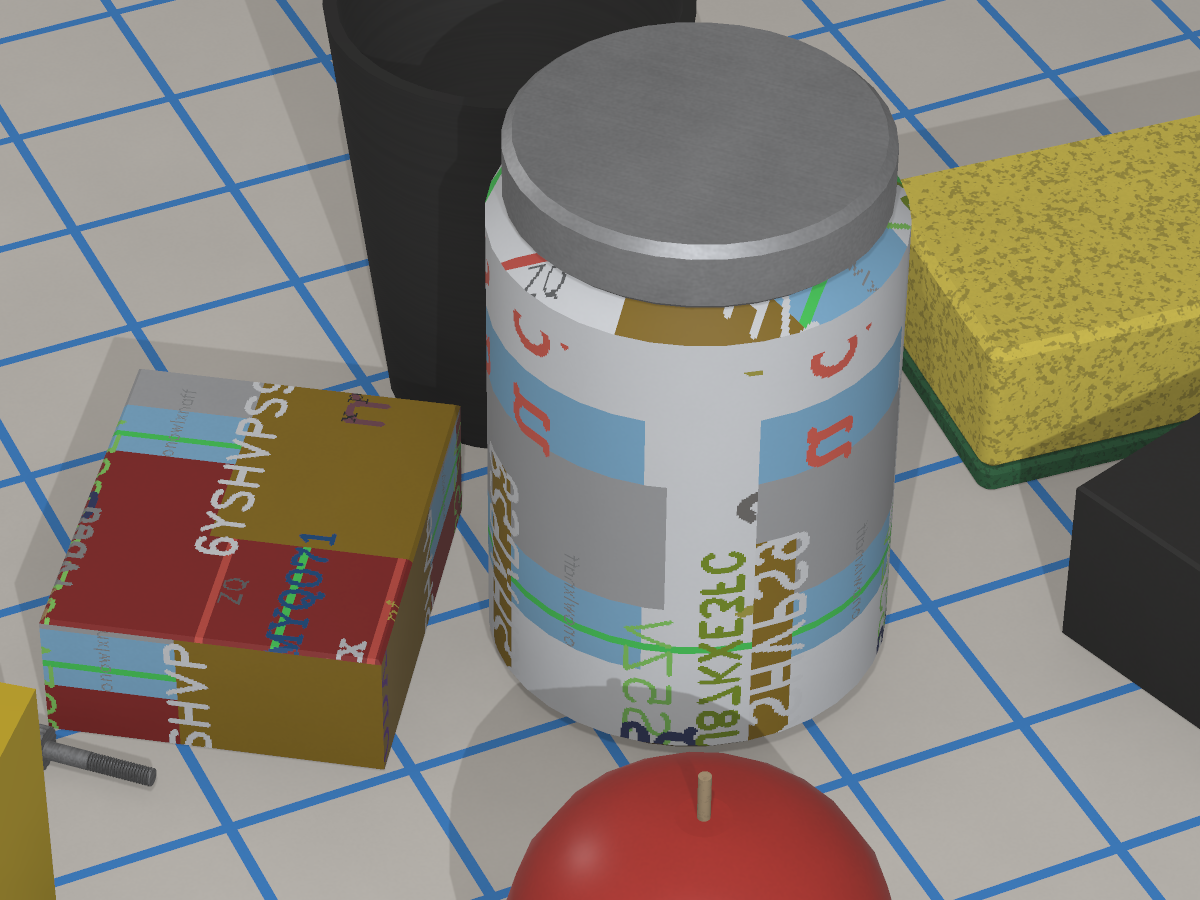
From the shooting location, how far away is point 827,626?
3.024ft

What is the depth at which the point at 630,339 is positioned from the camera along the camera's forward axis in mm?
864

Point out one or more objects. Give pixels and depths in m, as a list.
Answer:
- bolt (92,760): 0.924 m
- jar (693,381): 0.867 m

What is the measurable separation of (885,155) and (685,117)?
40 mm

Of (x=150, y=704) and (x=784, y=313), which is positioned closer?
(x=784, y=313)

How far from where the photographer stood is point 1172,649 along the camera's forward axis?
937 mm

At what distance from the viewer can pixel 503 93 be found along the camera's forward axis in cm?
101.9

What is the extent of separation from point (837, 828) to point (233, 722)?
151 mm

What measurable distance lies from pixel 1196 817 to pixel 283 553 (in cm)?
19.3

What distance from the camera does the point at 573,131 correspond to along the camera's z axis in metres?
0.880

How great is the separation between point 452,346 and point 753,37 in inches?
4.73

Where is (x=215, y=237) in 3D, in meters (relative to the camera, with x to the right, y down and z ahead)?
(-0.090, -0.050, 1.067)

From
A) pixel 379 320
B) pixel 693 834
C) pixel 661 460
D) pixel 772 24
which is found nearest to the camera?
pixel 693 834

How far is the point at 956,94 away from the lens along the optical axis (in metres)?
1.114

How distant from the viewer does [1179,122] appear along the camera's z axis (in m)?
1.039

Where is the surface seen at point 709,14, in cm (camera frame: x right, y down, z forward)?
(2.7, -10.9, 113.9)

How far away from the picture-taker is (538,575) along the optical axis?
0.918 meters

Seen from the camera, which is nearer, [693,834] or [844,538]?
[693,834]
